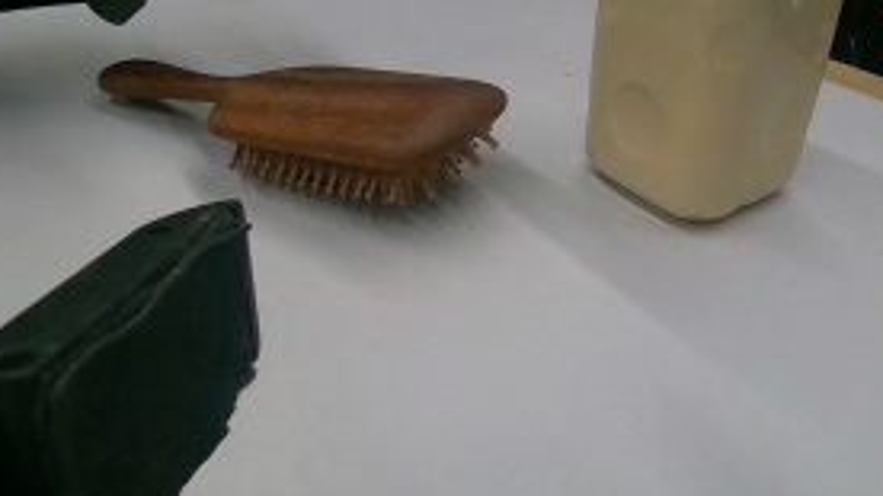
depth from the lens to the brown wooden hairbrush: 27.4 cm
